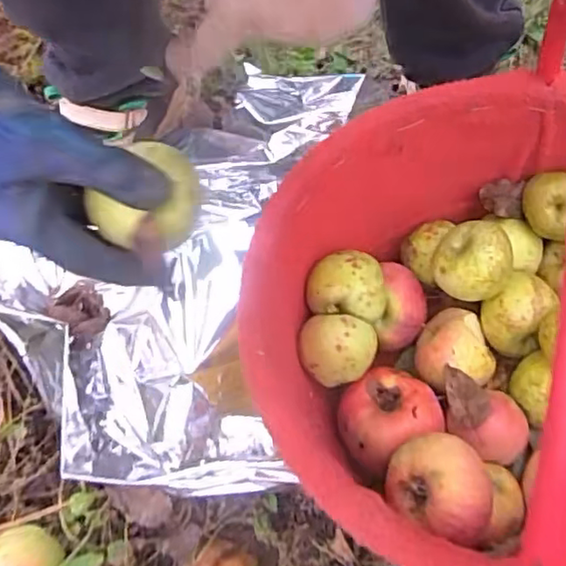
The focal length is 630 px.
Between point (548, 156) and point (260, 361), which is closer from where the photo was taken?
point (260, 361)

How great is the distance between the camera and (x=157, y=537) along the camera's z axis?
60.2cm

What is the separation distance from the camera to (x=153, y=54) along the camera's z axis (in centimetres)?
62.2

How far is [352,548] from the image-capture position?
534 mm

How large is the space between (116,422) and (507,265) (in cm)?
38.5

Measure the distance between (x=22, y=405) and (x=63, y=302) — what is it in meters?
0.106

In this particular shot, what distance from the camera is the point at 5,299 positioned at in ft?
2.268

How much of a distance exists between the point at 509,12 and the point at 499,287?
26.2 centimetres

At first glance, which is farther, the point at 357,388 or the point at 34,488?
the point at 34,488

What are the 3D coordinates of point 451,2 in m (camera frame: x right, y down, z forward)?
(0.147, -0.245, 0.511)

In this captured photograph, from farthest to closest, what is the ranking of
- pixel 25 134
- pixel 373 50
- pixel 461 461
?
pixel 373 50
pixel 461 461
pixel 25 134

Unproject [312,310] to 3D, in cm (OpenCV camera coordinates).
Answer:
(2.6, 2.1, 51.5)

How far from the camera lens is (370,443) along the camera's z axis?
48.5 cm

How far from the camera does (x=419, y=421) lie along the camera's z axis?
1.558ft

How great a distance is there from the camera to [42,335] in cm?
67.6

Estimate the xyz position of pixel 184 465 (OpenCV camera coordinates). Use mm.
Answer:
(-78, 150, 557)

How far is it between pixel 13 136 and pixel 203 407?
0.985ft

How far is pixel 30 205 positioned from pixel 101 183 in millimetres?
36

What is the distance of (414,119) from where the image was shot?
49.0 cm

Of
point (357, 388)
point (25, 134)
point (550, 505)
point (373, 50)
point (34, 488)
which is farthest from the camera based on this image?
point (373, 50)

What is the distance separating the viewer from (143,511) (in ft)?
1.979

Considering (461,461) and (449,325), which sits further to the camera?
(449,325)

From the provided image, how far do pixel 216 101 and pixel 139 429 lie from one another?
0.388 meters
